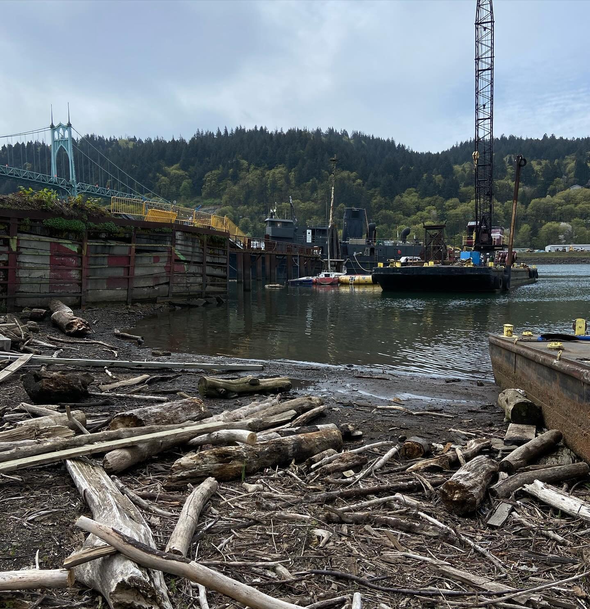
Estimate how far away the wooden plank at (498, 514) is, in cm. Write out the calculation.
Edges: (507, 503), (492, 527)
Real size ≈ 24.0 cm
Size in pixels = √((507 − 492)² + (527 − 503)²) = 28 px
Focal length ≈ 490 px
Distance from the camera = focal length × real size / size in pixels = 490 × 24.0 / 28 = 420.0 cm
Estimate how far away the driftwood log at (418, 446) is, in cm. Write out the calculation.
Edges: (402, 447), (430, 447)
Real size ≈ 31.4 cm
Size in pixels = 430 − 402 = 28 px
Distance from the camera = focal length × real size / size in pixels = 490 × 31.4 / 28 = 549.5 cm
